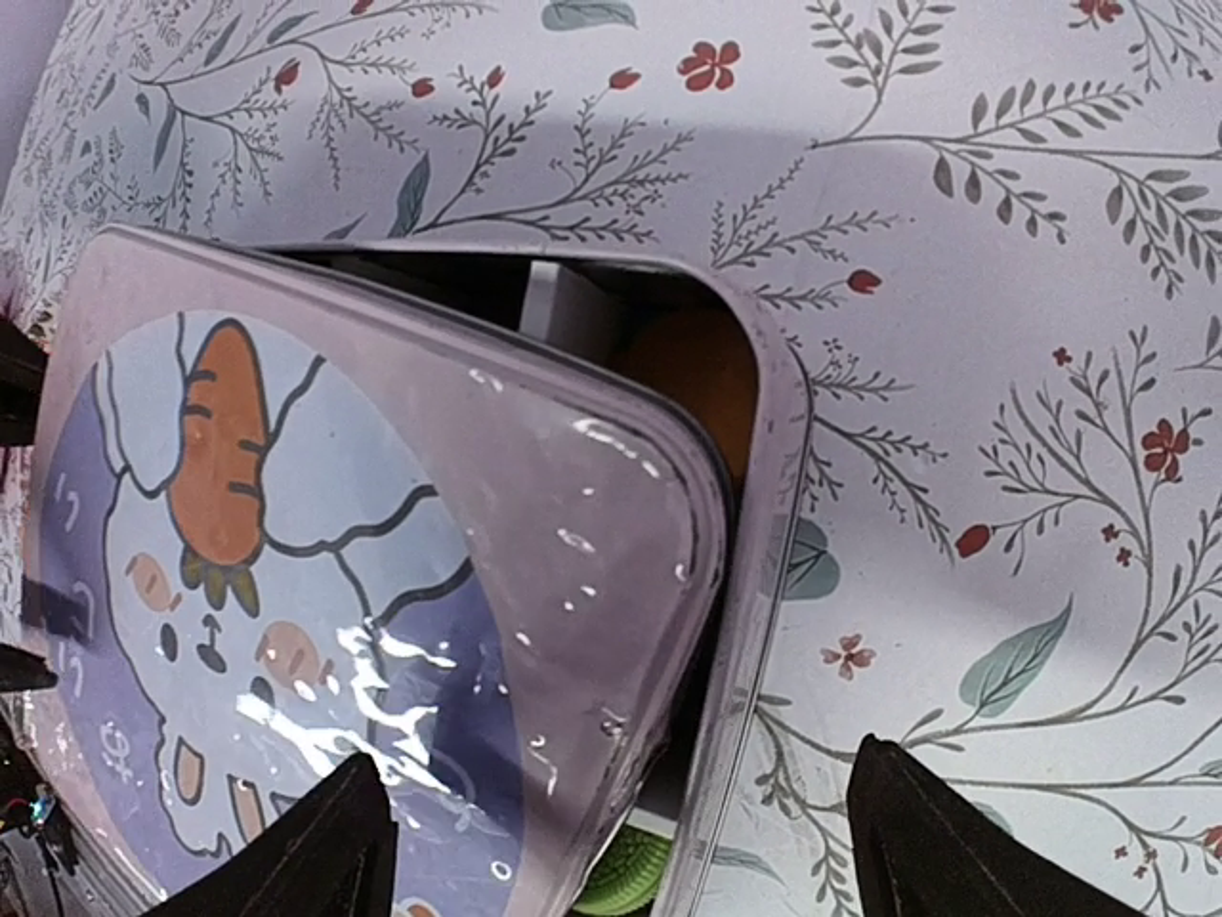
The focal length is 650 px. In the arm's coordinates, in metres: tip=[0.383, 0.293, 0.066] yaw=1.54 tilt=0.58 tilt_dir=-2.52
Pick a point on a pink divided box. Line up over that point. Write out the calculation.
Pink divided box: at (340, 520)
Spot straight below the gripper: (622, 787)
Gap right in the picture ≈ -0.045 m
Gap up in the picture ≈ 0.043 m
Picture right, in the arm's axes = (cos(yaw), sin(yaw)) = (cos(1.54), sin(1.54)) = (0.031, 1.000)
Picture up, in the arm's axes = (-sin(yaw), cos(yaw)) = (-1.000, 0.031)
Move = gap right × picture right + gap up × picture up = -0.045 × (0.031, 1.000) + 0.043 × (-1.000, 0.031) = (-0.044, -0.044) m
Goal = tip + move = (0.383, 0.293) + (-0.044, -0.044) = (0.339, 0.249) m
Distance to move = √((-0.044)² + (-0.044)²) = 0.062 m
Lined up before moving (within 0.02 m)? 0.062 ≥ 0.02, so no
